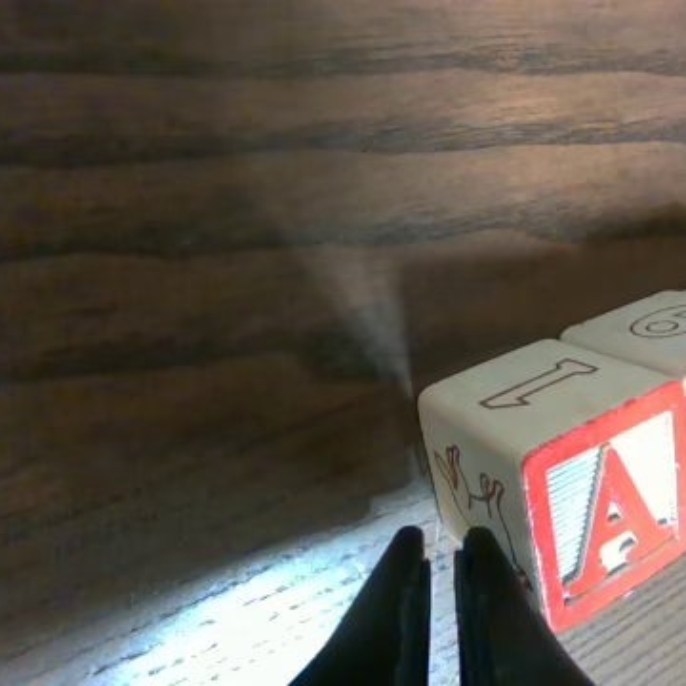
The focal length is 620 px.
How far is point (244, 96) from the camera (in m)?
0.082
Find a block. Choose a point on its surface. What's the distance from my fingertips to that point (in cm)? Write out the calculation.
Where the fingertips would meet: at (432, 563), depth ≈ 9.5 cm
Block: at (555, 425), depth ≈ 8.3 cm
Forward = object depth - fingertip depth = 8.3 - 9.5 = -1.2 cm
Right of the fingertips ≈ 1.6 cm
Down from the fingertips ≈ -2.3 cm
Total distance = √(forward² + right² + down²) = √((-1.2)² + 1.6² + (-2.3)²) = 3.0 cm
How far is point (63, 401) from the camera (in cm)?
7.9
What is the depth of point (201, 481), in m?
0.089
